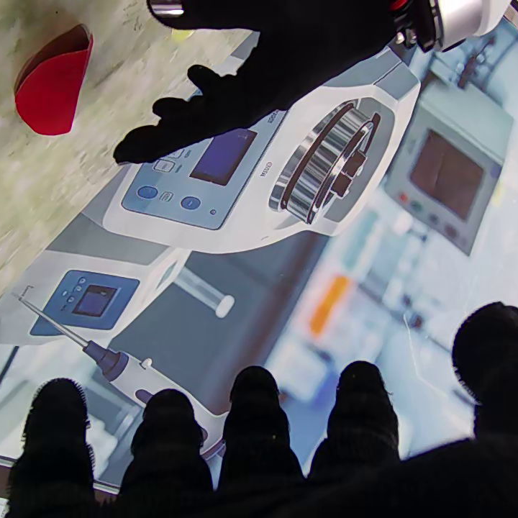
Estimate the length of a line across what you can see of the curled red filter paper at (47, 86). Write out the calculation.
Actual size ≈ 6.9 cm
Opposite edges: (36, 132), (62, 34)
Size in the image = √((62 - 36)² + (132 - 34)²) = 101 px
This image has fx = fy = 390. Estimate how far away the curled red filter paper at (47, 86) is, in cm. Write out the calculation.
Depth = focal length · actual size / size in the image = 390 · 6.9 / 101 = 26.6 cm
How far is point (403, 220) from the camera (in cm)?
77.2
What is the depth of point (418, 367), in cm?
68.8
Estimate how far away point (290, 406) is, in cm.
60.2
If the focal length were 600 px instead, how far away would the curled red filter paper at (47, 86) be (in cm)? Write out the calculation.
Depth = focal length · actual size / size in the image = 600 · 6.9 / 101 = 41.0 cm
